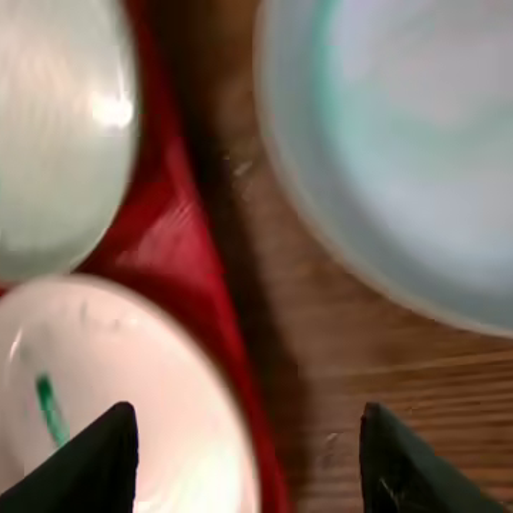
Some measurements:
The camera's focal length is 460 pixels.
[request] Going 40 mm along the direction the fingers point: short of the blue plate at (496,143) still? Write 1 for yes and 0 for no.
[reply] 1
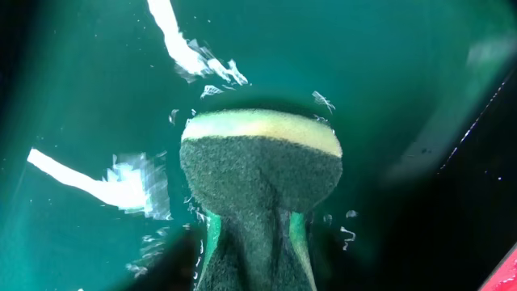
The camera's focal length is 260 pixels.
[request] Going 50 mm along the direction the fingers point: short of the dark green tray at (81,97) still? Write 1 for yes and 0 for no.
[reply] 0
